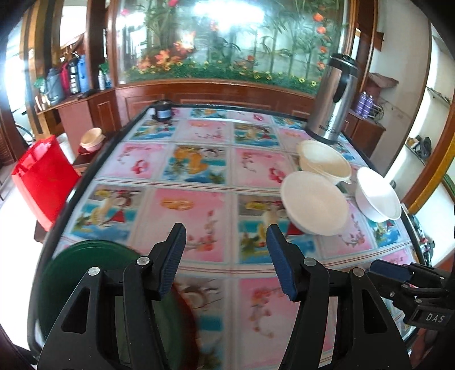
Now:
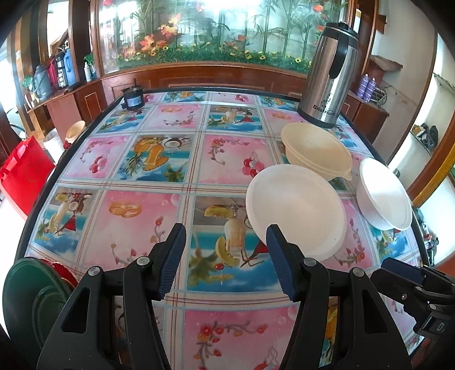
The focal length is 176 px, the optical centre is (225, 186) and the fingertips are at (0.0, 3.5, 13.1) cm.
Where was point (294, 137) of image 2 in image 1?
[307, 151]
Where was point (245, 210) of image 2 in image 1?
[276, 205]
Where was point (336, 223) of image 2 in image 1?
[342, 216]
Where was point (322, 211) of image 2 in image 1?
[331, 207]
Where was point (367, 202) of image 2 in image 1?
[364, 201]
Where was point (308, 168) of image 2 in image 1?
[320, 175]
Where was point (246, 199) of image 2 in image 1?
[277, 197]
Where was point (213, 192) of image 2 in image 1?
[250, 192]
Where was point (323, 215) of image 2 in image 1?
[332, 208]
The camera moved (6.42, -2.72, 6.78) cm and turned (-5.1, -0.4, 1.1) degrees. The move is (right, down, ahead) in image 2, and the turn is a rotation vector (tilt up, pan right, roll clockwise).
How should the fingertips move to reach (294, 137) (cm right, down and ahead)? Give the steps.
Match in image 1: (307, 151)
Lens distortion: too large to triangulate
Estimated depth ≈ 30.7 cm
Right of the camera ≈ 13.1 cm
Down from the camera ≈ -9.4 cm
Offset = (right, down, depth) - fingertips = (13.1, -9.4, 30.7) - (0.0, 3.5, 13.1) = (13.1, -12.9, 17.6) cm
Would the fingertips close on that exact spot? no
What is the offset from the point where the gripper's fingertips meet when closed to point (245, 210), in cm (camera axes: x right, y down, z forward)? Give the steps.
Match in image 1: (276, 205)
Lens distortion: too large to triangulate
Estimated depth ≈ 23.1 cm
Right of the camera = (x - centre x) · depth / focal length = (245 - 225) · 23.1 / 176 = 2.6 cm
Down from the camera = (y - centre y) · depth / focal length = (210 - 186) · 23.1 / 176 = 3.2 cm
Offset = (right, down, depth) - fingertips = (2.6, 3.2, 23.1) - (0.0, 3.5, 13.1) = (2.6, -0.3, 10.0) cm
Would the fingertips close on that exact spot? no
